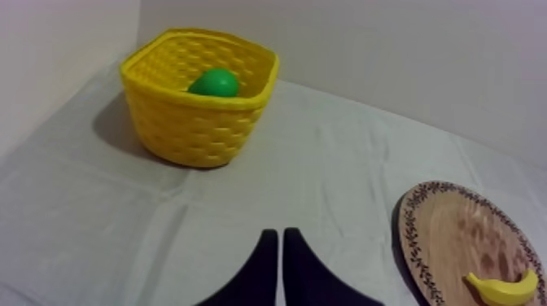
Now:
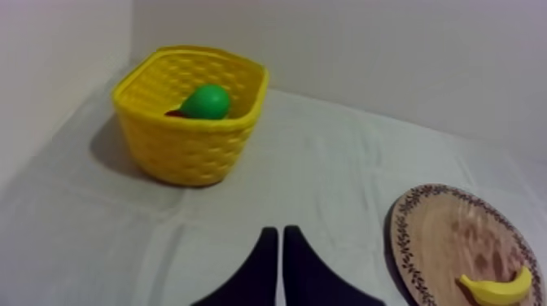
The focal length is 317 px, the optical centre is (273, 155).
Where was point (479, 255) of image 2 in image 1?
[486, 255]
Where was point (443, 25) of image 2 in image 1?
[454, 25]
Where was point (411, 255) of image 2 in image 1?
[419, 250]
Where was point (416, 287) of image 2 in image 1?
[424, 282]
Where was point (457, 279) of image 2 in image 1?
[464, 277]
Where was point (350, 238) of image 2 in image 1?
[357, 228]
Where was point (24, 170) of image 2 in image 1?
[23, 144]
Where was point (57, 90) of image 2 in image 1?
[62, 66]
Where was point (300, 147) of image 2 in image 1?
[308, 137]
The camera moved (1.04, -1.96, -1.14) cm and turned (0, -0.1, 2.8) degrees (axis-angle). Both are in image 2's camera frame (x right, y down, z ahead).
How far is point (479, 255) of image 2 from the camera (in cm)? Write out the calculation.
In image 1: (486, 255)
Lens distortion: too large to triangulate
Depth ≈ 37.1 cm
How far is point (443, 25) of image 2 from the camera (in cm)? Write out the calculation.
In image 1: (454, 25)
Lens distortion: too large to triangulate
Depth ≈ 54.2 cm
